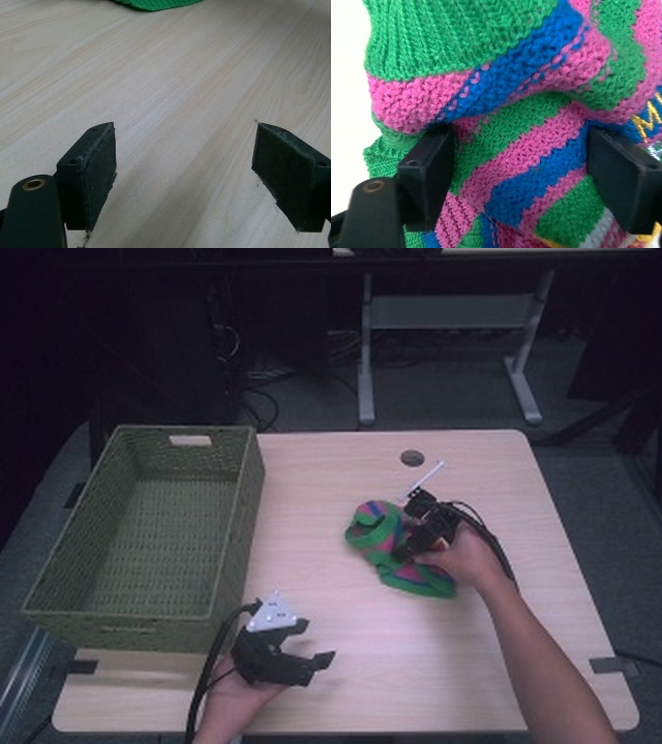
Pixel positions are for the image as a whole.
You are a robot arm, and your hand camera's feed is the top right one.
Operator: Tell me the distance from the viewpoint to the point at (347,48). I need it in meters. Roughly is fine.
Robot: 0.13 m
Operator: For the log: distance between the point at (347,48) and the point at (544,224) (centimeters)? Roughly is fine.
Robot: 14 cm
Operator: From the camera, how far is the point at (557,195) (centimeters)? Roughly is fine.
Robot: 8 cm
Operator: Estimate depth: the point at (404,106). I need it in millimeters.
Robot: 71 mm
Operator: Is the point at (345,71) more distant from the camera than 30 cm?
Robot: nope
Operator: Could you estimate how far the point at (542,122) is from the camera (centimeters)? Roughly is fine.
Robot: 8 cm
